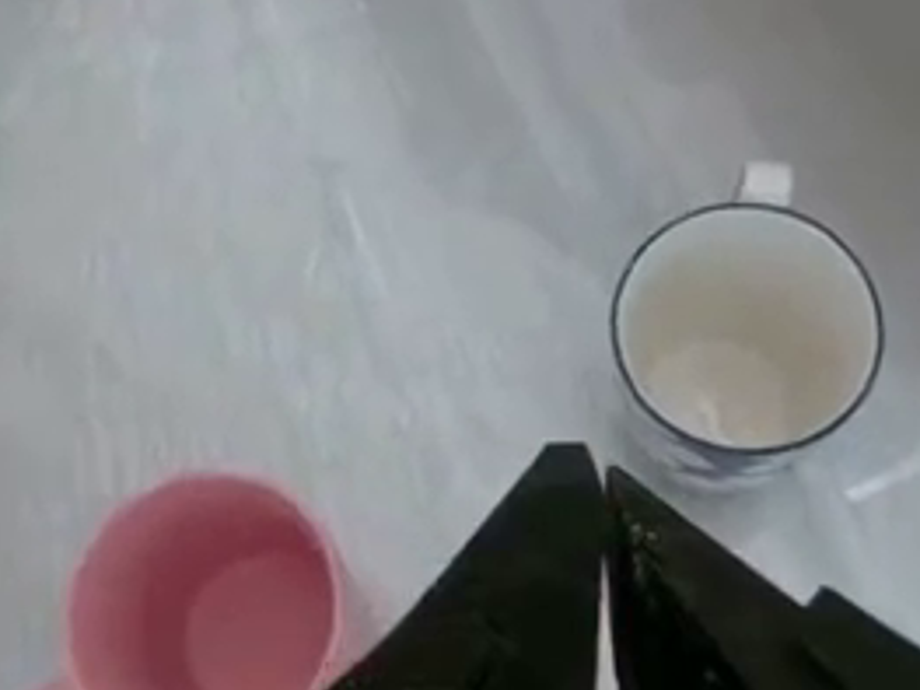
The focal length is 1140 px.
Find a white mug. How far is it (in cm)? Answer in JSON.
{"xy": [743, 341], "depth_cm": 36.1}
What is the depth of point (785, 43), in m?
0.518
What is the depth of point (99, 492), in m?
0.470
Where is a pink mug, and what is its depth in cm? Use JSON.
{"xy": [211, 607], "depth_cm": 43.1}
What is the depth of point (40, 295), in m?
0.506
